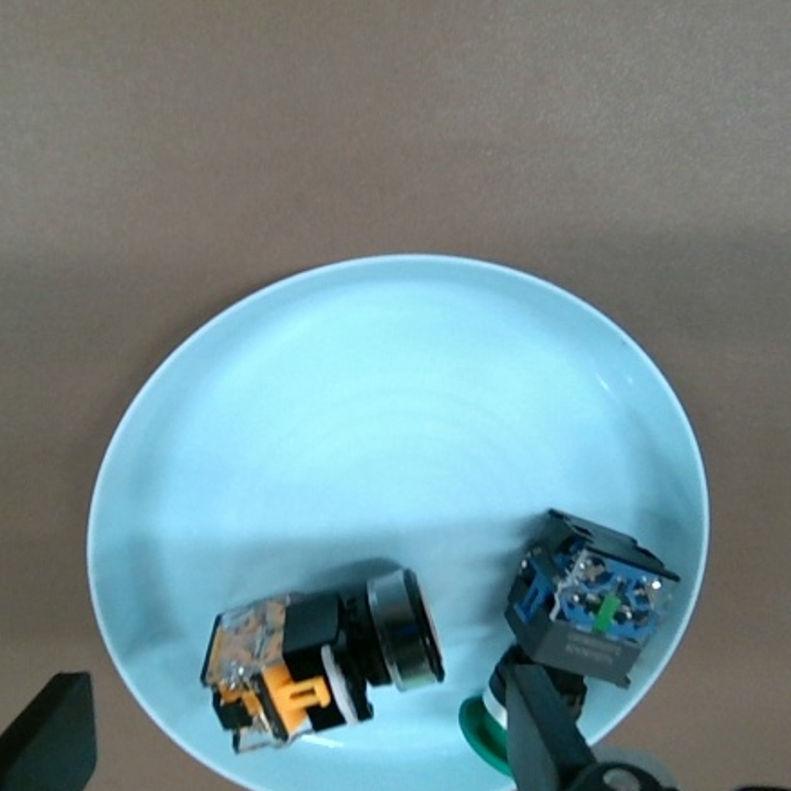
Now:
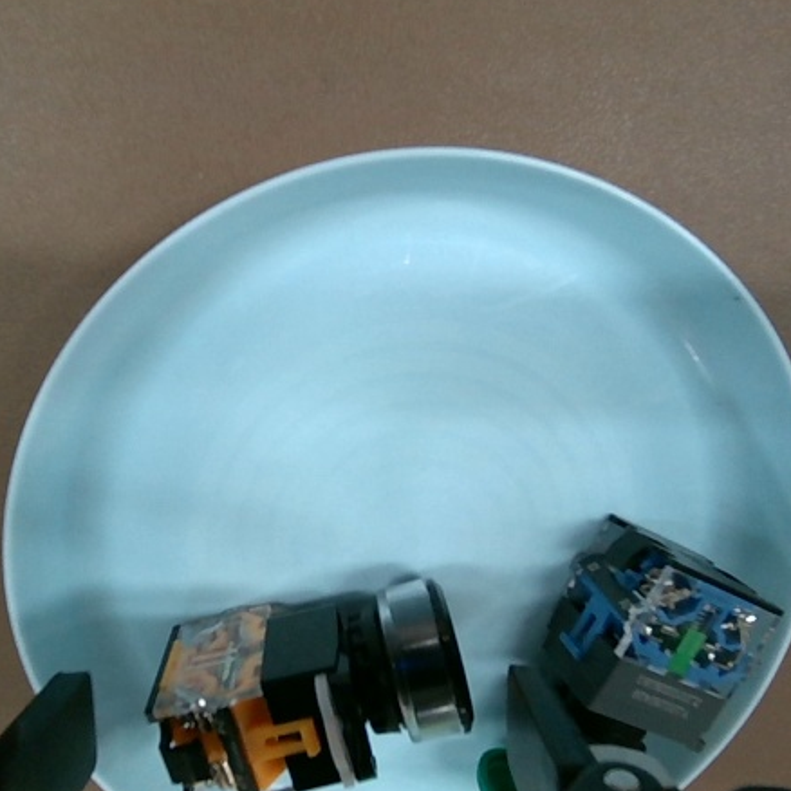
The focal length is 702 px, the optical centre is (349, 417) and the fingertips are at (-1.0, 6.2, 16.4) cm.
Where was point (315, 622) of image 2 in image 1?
[321, 607]
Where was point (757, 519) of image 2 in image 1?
[665, 504]
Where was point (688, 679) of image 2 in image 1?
[610, 634]
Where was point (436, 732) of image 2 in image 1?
[416, 683]
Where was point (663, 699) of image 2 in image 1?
[591, 650]
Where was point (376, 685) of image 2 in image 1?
[368, 650]
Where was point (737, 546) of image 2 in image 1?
[652, 525]
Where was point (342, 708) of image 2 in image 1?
[343, 669]
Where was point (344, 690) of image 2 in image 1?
[343, 656]
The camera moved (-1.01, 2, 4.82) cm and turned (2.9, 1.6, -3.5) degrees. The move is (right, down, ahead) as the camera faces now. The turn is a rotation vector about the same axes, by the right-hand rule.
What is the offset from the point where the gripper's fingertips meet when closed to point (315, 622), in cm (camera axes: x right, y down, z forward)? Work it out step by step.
Same point in image 1: (321, 607)
Lens distortion: small
Without the rotation = (321, 607) rotated by (-2.9, -1.6, 3.5) degrees = (288, 643)
Shift in x = 288 - 315 = -27 px
Pixels from centre = 288 - 349 = -61 px
Depth = (focal length * move right - pixels from centre * move ahead) / shift = (702 * (-1.01) - (-61) * 4.82) / (-27) = (-709.02 - (-294.02)) / (-27) = -415 / (-27) = 15.4 cm
Right of the camera = (x - centre x) * depth / focal length = (315 - 349) * 15.4 / 702 = -0.7 cm
Down from the camera = (y - centre y) * depth / focal length = (622 - 417) * 15.4 / 702 = 4.5 cm
From the fingertips = (right, down, depth) - fingertips = (-0.7, 4.5, 15.4) - (-1.0, 6.2, 16.4) = (0.3, -1.7, -1.0) cm
Between the fingers? maybe
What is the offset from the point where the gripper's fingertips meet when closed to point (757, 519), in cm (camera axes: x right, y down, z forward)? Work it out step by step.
Same point in image 1: (665, 504)
Lens distortion: small
Without the rotation = (665, 504) rotated by (-2.9, -1.6, 3.5) degrees = (637, 558)
Shift in x = 637 - 757 = -120 px
Pixels from centre = 637 - 349 = 288 px
Depth = (focal length * move right - pixels from centre * move ahead) / shift = (702 * (-1.01) - 288 * 4.82) / (-120) = (-709.02 - 1388.16) / (-120) = -2097.18 / (-120) = 17.5 cm
Right of the camera = (x - centre x) * depth / focal length = (757 - 349) * 17.5 / 702 = 10.2 cm
Down from the camera = (y - centre y) * depth / focal length = (519 - 417) * 17.5 / 702 = 2.5 cm
From the fingertips = (right, down, depth) - fingertips = (10.2, 2.5, 17.5) - (-1.0, 6.2, 16.4) = (11.2, -3.7, 1.1) cm
Between the fingers? no
